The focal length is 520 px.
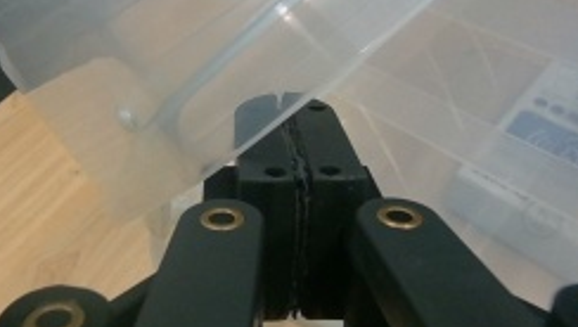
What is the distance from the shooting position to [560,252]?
0.31 metres

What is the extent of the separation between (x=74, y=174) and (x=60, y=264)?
0.08 m

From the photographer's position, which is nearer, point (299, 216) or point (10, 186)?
point (299, 216)

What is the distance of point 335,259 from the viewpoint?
9.1cm

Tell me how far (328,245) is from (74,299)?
0.144 ft

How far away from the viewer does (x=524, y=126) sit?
36.5 centimetres

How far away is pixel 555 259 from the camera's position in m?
0.31

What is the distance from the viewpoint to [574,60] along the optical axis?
0.40 metres

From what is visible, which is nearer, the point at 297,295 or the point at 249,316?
the point at 249,316

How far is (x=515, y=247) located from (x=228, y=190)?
0.26m

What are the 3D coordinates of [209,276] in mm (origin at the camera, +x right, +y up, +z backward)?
(-10, -14, -66)

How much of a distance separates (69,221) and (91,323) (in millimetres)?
323

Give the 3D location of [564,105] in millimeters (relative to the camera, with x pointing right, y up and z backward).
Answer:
(192, 41, -375)

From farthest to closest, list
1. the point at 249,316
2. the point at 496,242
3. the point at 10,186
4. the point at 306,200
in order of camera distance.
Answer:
the point at 10,186, the point at 496,242, the point at 306,200, the point at 249,316

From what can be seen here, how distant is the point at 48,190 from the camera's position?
0.37 meters

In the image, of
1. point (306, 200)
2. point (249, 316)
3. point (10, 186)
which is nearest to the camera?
point (249, 316)

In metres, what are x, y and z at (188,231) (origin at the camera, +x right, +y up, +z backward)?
(-0.015, -0.010, -0.076)

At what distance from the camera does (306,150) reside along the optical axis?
0.321ft

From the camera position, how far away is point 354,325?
0.277ft

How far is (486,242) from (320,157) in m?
0.25

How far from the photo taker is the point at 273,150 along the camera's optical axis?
0.10 metres

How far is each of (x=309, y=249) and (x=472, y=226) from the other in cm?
25.7
